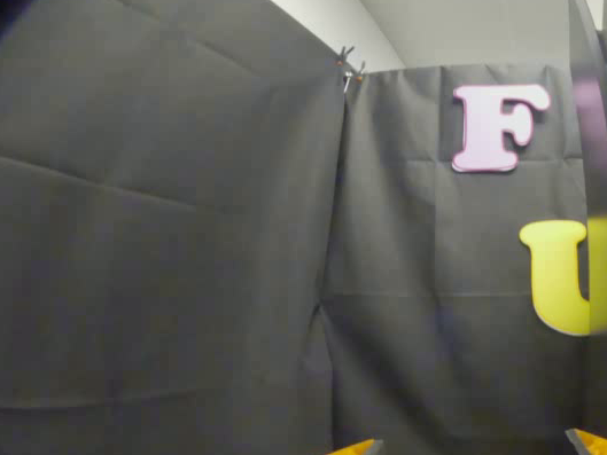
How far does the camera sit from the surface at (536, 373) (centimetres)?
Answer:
Close to 66.7 cm.
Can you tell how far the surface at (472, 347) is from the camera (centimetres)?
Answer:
I'd estimate 76.9 cm.
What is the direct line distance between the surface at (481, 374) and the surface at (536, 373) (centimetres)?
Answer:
Estimated: 13.8 cm.
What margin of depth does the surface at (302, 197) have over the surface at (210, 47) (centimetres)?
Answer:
Something like 18.3 cm.
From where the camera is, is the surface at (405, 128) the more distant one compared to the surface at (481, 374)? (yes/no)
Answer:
Yes
